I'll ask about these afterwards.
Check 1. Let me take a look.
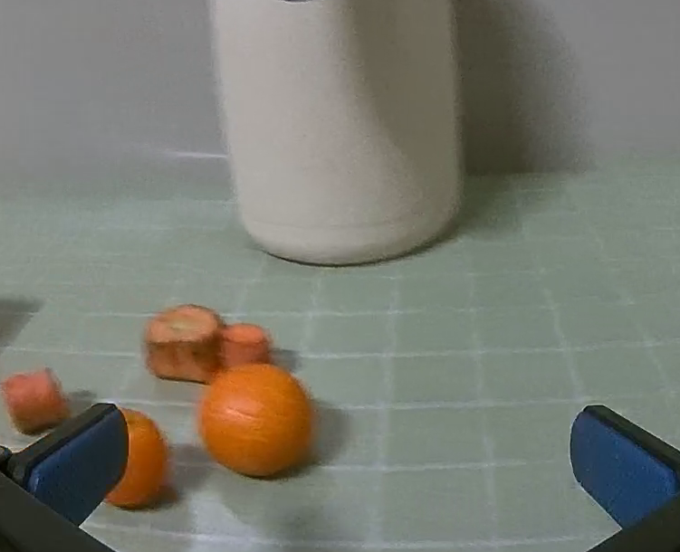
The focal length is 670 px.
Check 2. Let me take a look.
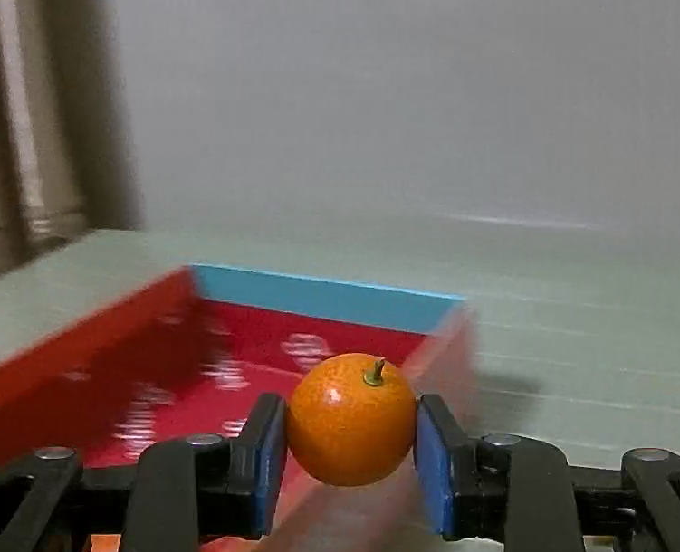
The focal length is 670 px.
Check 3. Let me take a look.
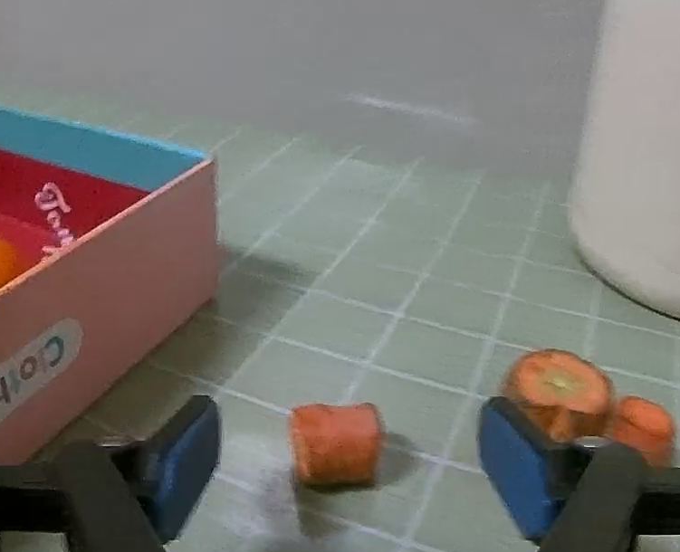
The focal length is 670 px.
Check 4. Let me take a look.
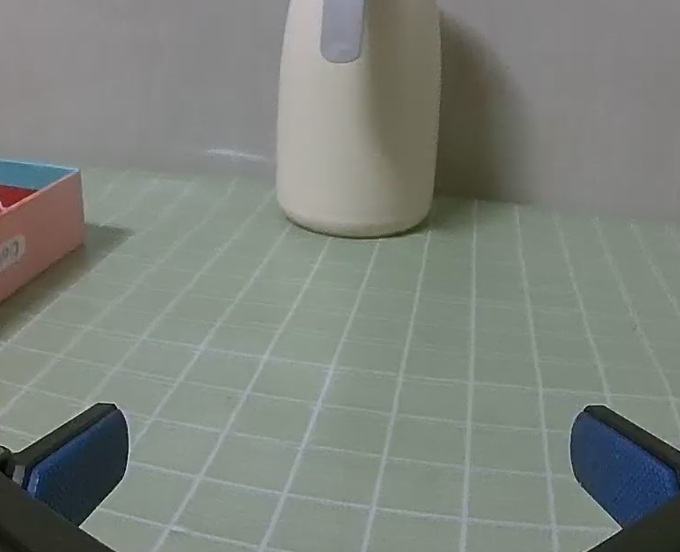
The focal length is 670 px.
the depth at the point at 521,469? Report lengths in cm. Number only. 28.7
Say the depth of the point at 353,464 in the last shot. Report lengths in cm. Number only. 28.9
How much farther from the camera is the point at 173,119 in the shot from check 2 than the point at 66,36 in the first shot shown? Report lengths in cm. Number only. 18.1
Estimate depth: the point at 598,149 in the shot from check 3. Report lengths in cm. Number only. 27.7
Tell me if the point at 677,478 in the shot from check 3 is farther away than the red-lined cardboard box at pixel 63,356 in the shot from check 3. no
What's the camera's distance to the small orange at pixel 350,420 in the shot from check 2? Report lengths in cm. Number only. 11.7
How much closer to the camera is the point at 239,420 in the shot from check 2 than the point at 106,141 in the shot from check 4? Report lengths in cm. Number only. 39.4
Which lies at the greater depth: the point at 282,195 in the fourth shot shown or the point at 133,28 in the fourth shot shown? point at 133,28 in the fourth shot shown
